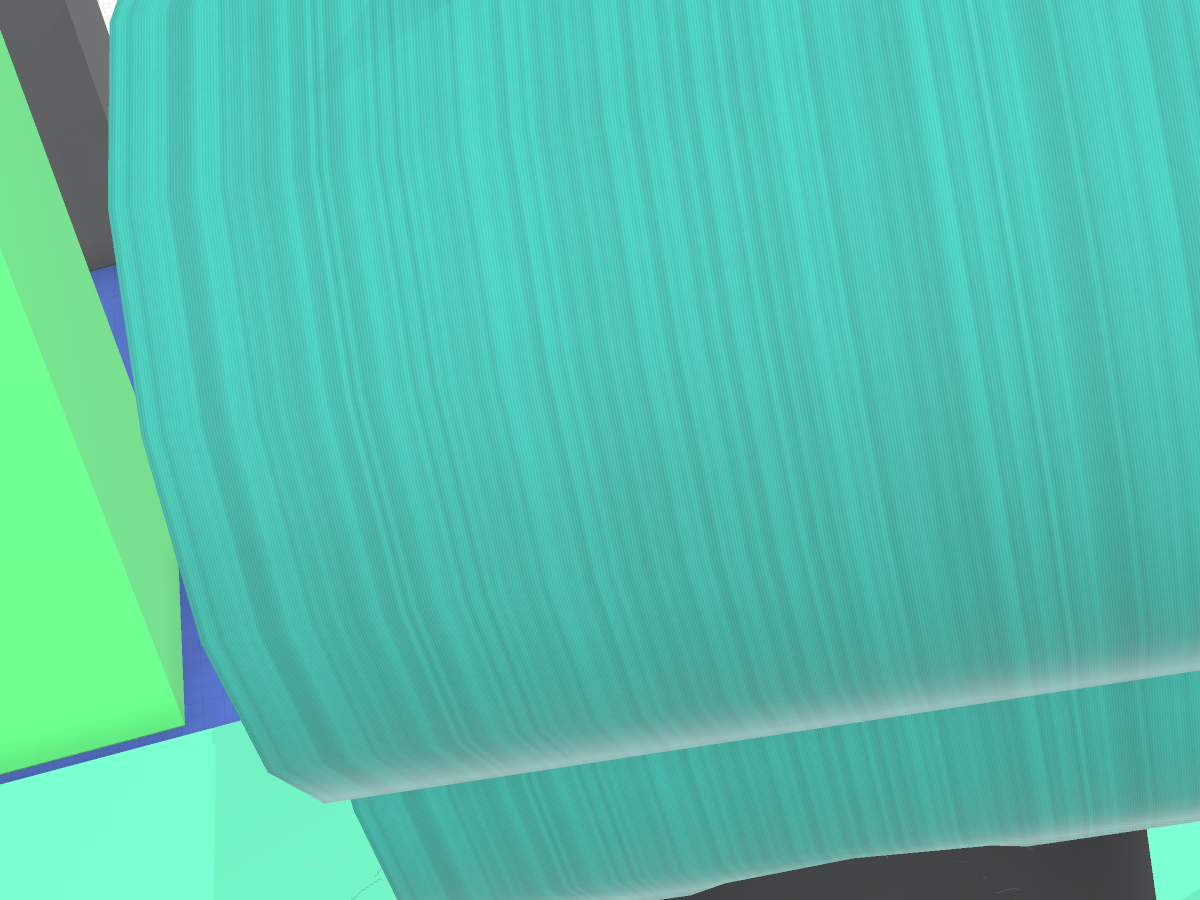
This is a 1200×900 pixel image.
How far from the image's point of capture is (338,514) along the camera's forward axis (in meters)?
0.276

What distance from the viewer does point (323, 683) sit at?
287mm

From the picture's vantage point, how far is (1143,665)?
301 mm

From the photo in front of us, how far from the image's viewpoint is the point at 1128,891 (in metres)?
0.386

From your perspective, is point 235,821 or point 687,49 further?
point 235,821

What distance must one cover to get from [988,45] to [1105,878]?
0.150m

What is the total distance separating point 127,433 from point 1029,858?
184.0 centimetres

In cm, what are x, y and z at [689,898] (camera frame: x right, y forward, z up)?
(1.2, 36.8, -5.9)

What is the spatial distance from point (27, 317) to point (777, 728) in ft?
5.279

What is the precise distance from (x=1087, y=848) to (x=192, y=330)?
156mm

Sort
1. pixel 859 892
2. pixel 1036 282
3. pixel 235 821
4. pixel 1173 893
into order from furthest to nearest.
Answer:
pixel 235 821 → pixel 1173 893 → pixel 859 892 → pixel 1036 282

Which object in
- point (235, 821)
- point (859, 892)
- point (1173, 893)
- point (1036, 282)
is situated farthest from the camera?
point (235, 821)

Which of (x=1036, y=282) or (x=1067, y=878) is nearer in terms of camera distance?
(x=1036, y=282)

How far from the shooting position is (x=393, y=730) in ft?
0.964

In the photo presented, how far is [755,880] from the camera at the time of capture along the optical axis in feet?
1.177

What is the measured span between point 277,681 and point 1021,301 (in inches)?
3.36

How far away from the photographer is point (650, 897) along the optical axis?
36.5 cm

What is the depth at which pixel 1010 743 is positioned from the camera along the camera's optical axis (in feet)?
1.075

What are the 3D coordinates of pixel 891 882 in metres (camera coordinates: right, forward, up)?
(0.037, 0.356, -0.055)

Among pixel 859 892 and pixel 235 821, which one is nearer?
pixel 859 892

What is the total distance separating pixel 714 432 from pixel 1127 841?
0.140m

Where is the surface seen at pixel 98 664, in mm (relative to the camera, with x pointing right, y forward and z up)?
(-362, 2021, -155)

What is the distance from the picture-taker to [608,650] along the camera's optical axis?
0.285m
